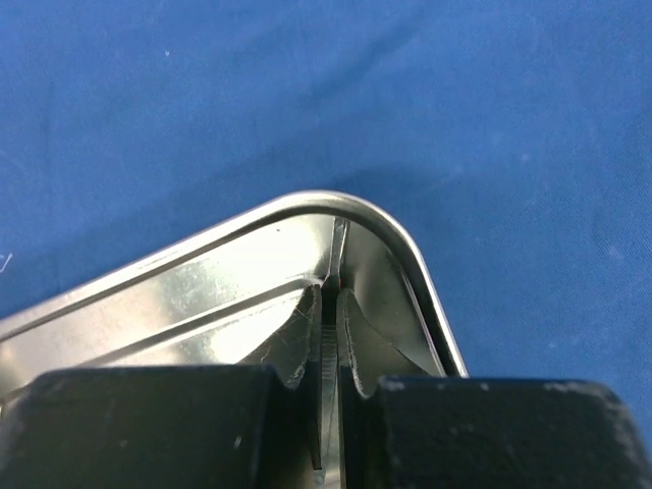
shallower of point [487, 321] and point [478, 25] - Point [478, 25].
distance between point [44, 365] and point [487, 321] - 18.5 centimetres.
dist point [478, 25] to point [122, 272] - 15.4 centimetres.
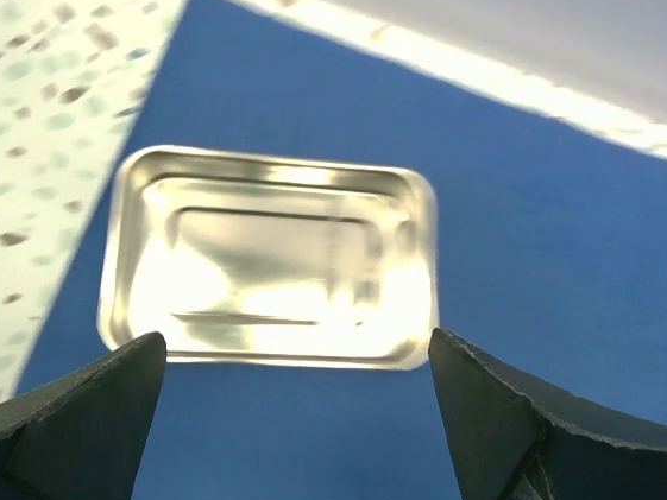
shallower of point [539, 371] and point [585, 441] - Point [585, 441].
distance between point [74, 90] and point [96, 73] - 2.5 centimetres.
dist point [392, 283] to point [446, 475] - 16.3 centimetres.
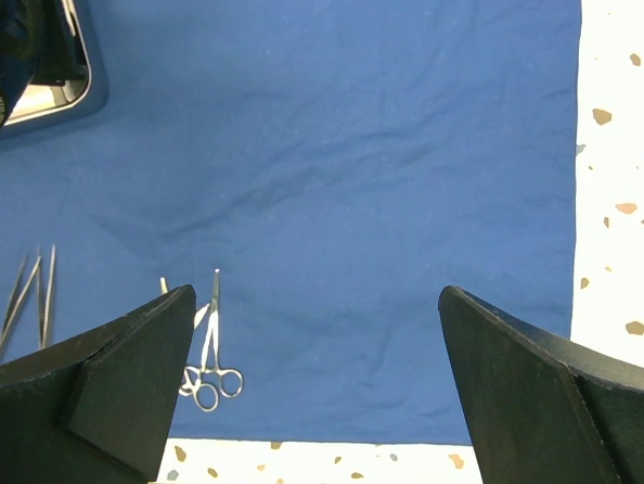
distance between point [361, 467] and point [56, 203] - 40.6 centimetres.
dist point [387, 249] to point [30, 202] - 36.2 centimetres.
